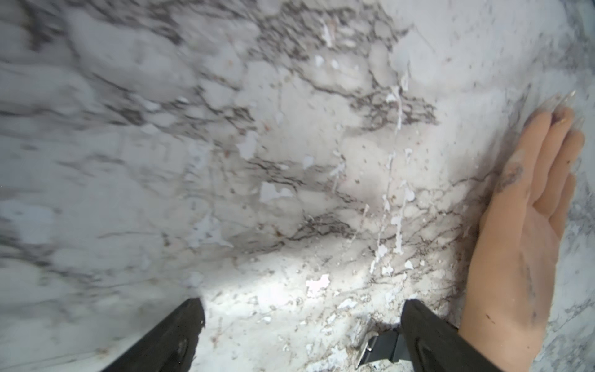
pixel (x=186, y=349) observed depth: 0.085 metres.
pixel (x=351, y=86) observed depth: 0.115 metres.
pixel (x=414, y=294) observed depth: 0.160 metres.
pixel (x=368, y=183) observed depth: 0.128 metres.
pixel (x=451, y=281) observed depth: 0.174 metres.
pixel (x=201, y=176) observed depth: 0.095 metres.
